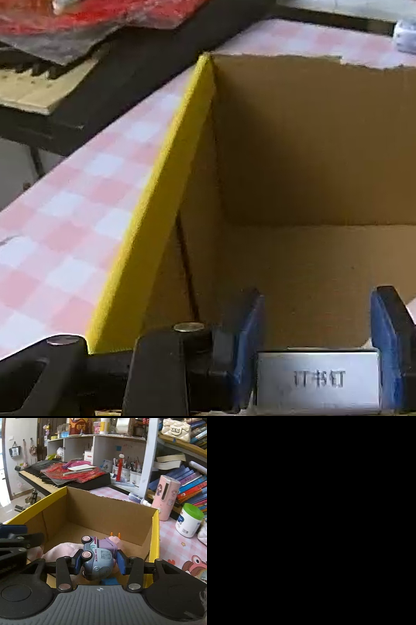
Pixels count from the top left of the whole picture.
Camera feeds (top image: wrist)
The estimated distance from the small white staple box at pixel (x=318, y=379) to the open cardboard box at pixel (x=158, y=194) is 11.3 centimetres.
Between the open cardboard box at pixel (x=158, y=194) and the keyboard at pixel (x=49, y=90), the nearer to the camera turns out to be the open cardboard box.
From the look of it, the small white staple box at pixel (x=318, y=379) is 12.5 centimetres from the camera.
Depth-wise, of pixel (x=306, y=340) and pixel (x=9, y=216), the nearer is pixel (x=306, y=340).
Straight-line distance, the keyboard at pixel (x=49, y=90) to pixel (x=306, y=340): 35.7 centimetres.
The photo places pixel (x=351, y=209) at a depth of 35.0 centimetres.
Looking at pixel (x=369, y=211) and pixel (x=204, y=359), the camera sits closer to pixel (x=204, y=359).
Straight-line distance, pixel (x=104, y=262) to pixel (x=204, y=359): 26.8 centimetres.
